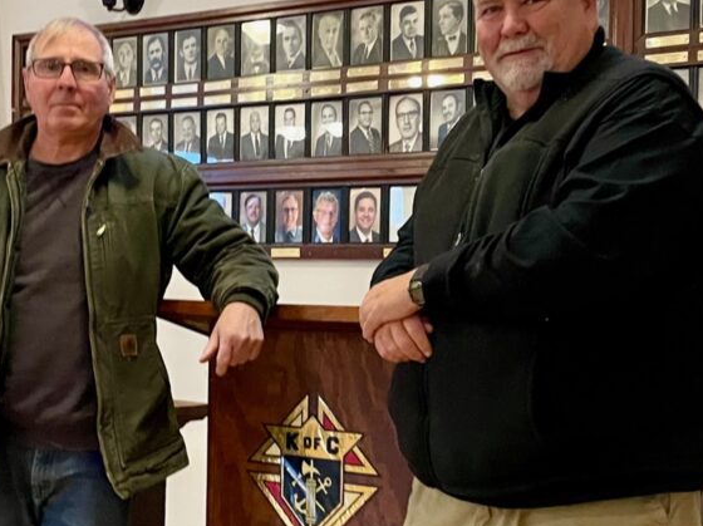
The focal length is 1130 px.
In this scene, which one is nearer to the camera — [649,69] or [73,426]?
[649,69]

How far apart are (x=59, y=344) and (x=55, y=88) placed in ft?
1.42

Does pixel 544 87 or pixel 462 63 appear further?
pixel 462 63

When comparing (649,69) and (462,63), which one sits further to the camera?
(462,63)

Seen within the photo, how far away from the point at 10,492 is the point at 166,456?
0.26m

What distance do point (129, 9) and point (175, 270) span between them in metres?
0.86

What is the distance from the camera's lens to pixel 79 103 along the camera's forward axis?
1.89 meters

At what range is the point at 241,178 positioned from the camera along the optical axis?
3.44m

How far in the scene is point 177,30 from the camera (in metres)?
3.57

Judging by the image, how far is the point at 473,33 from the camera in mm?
3100

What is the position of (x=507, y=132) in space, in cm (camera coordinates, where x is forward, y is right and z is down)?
(148, 20, -17)

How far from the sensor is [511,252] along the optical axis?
1286 millimetres

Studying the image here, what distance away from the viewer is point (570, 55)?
1440 millimetres

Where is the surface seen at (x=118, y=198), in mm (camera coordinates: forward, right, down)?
(1879, -390, -107)

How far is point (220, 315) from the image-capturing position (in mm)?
1763

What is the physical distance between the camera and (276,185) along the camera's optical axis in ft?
11.1

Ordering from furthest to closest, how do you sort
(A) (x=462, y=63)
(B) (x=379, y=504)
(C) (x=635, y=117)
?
(A) (x=462, y=63) > (B) (x=379, y=504) > (C) (x=635, y=117)

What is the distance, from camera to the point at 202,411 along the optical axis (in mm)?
2099

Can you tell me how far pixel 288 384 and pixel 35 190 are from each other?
541 mm

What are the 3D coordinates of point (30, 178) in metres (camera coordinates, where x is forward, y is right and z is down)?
(1.91, -0.55, -0.14)

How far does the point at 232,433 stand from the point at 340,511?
0.80ft

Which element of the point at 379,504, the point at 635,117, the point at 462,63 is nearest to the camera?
the point at 635,117

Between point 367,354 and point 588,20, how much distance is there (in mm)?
622
